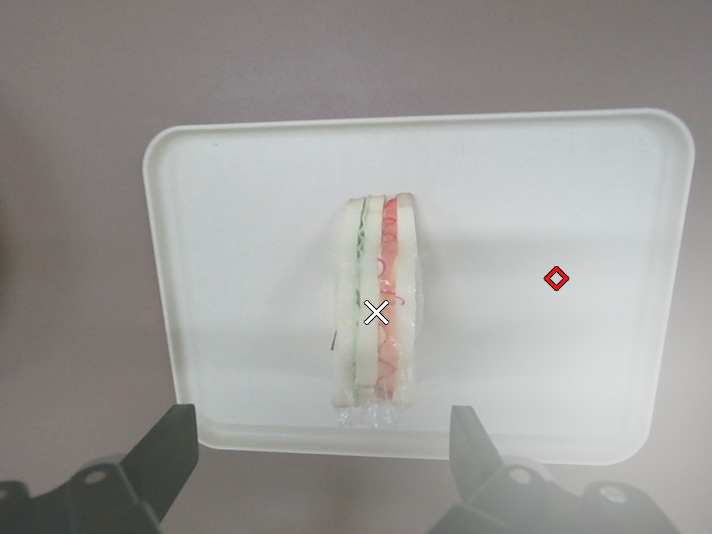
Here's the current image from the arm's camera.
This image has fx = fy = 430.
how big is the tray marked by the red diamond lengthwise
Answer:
15.1 inches
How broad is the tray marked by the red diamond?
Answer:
10.7 inches
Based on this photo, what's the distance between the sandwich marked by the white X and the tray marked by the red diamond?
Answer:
5.8 inches
